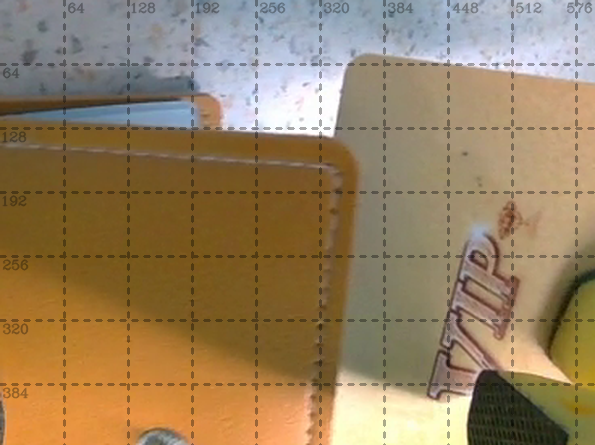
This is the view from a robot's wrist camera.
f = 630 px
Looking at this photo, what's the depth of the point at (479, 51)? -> ~9.8 in
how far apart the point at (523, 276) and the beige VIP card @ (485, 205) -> ~0.5 in
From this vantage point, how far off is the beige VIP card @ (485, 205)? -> ~3.6 in
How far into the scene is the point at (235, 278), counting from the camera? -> ~3.4 in
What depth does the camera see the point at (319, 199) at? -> ~3.2 in
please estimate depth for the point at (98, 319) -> ~3.5 in
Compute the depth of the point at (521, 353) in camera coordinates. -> ~4.0 in
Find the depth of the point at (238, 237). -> ~3.3 in
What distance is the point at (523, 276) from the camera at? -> ~3.8 in
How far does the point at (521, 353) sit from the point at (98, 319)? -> ~2.5 in
